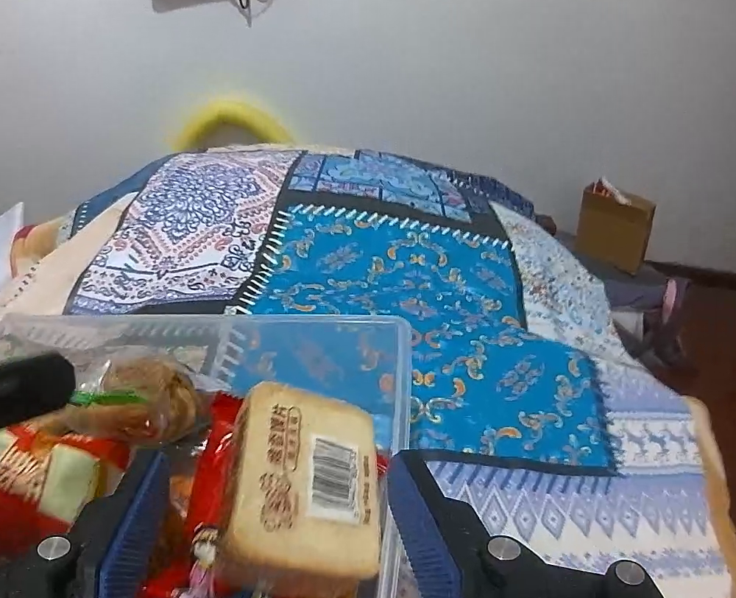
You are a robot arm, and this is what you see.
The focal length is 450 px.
- Give me the range from the camera to the wrapped tan cake seen at 311,487.
- 15 cm
- Quick one: depth of pixel 505,417?
- 26 cm
- I'd like to know the distance between pixel 625,398 and the wrapped tan cake seen at 311,487.
- 24 cm
